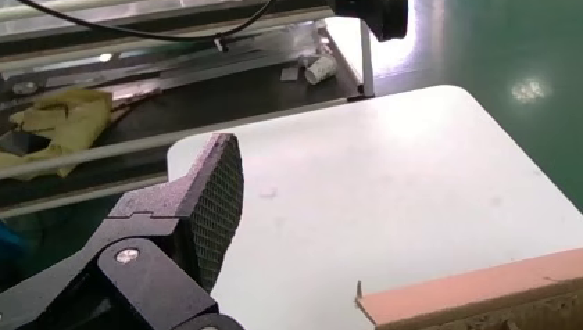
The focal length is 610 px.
true distance the spot at pixel (353, 81) to the spot at pixel (335, 298):
110.1 cm.
depth offset the spot at pixel (317, 275) relative to the spot at pixel (411, 315):
38.6 cm.
more distant of the spot at pixel (313, 125) / the spot at pixel (576, 301):
The spot at pixel (313, 125).
range to the spot at pixel (353, 81):
179.1 cm.
which farther the spot at pixel (335, 298) vs the spot at pixel (357, 153):
The spot at pixel (357, 153).
